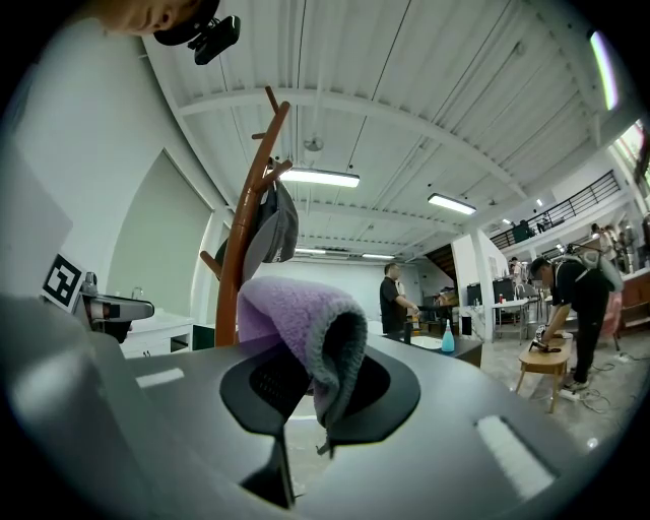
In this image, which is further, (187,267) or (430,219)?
(430,219)

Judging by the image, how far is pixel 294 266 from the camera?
481.5cm

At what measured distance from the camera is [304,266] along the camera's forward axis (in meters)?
4.831

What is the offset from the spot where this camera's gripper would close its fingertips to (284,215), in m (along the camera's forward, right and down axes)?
(0.166, -0.068, -0.125)

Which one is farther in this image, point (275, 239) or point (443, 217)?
point (443, 217)

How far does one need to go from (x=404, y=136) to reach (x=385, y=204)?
1.413 metres

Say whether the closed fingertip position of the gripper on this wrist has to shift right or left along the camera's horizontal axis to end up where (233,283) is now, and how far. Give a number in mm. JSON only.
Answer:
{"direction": "left", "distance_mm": 135}

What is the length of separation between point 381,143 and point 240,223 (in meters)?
1.994

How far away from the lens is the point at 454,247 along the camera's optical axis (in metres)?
3.657

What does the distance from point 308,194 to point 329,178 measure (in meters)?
0.597

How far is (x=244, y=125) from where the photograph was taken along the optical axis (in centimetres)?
128.9

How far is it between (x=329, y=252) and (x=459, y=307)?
402.4 centimetres

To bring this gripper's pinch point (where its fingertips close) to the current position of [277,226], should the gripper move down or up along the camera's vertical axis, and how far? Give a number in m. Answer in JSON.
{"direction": "up", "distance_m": 0.101}

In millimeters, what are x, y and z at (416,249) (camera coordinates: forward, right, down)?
(4541, 2956, -175)

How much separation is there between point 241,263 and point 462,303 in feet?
16.323

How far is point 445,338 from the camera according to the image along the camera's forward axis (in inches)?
29.12

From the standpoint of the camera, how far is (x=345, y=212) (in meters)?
2.815

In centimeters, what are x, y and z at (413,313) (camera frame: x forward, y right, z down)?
(156.1, 101.5, 67.6)

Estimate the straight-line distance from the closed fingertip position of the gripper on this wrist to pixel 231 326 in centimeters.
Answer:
17.1

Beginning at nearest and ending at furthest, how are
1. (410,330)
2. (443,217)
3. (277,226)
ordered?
(277,226) < (410,330) < (443,217)

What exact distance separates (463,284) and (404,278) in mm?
1939

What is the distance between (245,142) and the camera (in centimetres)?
151.5

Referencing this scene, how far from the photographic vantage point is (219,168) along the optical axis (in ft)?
5.964

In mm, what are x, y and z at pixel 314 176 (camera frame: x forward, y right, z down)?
(1725, -137, -947)

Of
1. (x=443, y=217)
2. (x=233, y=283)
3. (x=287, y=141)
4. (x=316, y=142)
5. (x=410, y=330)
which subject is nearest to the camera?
(x=233, y=283)

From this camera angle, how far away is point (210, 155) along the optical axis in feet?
5.080

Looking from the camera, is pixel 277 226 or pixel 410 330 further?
pixel 410 330
